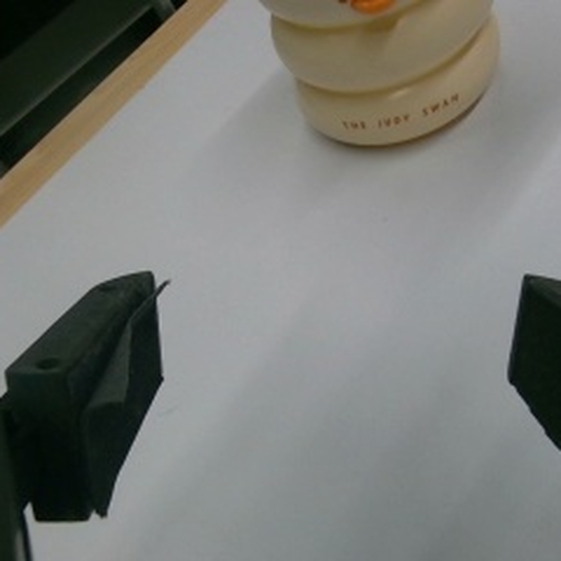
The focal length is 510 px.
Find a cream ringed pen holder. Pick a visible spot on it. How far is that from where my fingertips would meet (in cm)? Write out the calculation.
Where the fingertips would meet: at (331, 309), depth ≈ 11.2 cm
Cream ringed pen holder: at (389, 61), depth ≈ 20.7 cm
Forward = object depth - fingertip depth = 20.7 - 11.2 = 9.5 cm
Right of the fingertips ≈ 3.3 cm
Down from the fingertips ≈ -9.6 cm
Straight-line distance = √(forward² + right² + down²) = √(9.5² + 3.3² + (-9.6)²) = 13.9 cm
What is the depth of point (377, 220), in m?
0.23
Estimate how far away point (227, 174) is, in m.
0.28
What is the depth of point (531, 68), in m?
0.25
